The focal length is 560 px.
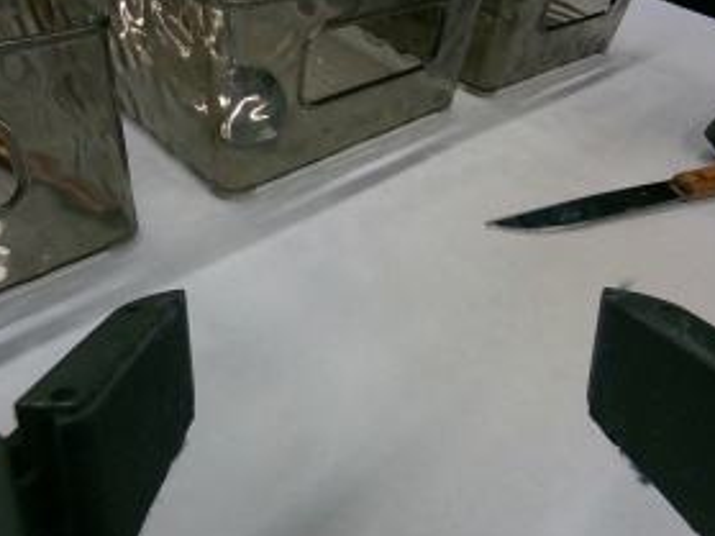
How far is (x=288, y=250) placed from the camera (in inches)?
8.18

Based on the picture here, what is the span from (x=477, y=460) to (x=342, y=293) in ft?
0.24

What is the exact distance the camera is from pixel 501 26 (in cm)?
29.3

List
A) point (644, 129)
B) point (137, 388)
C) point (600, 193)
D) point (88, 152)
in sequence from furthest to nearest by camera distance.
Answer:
point (644, 129), point (600, 193), point (88, 152), point (137, 388)

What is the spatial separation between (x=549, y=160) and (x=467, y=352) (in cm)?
14.0

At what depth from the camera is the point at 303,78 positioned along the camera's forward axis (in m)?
0.21

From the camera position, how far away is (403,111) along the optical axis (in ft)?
0.89

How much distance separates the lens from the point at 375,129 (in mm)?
263

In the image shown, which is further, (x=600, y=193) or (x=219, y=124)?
(x=600, y=193)

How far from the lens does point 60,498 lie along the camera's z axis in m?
0.06

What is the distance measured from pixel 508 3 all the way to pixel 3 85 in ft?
0.78

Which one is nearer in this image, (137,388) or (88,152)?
(137,388)

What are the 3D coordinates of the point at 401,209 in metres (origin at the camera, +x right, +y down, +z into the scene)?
(0.018, -0.025, 0.236)

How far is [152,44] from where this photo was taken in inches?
8.13

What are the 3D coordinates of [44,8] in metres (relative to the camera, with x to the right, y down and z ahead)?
(-0.102, -0.085, 0.181)

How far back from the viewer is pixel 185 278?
0.626 ft

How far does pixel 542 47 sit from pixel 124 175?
256 mm

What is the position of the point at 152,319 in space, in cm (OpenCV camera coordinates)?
(-3.1, 0.8, 8.3)

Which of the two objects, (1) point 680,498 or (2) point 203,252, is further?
(2) point 203,252

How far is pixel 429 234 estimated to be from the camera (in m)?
0.23

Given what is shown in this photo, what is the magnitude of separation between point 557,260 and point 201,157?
14.8 cm

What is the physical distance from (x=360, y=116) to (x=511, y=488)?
0.545 ft

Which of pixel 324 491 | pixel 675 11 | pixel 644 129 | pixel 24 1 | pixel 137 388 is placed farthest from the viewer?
pixel 675 11
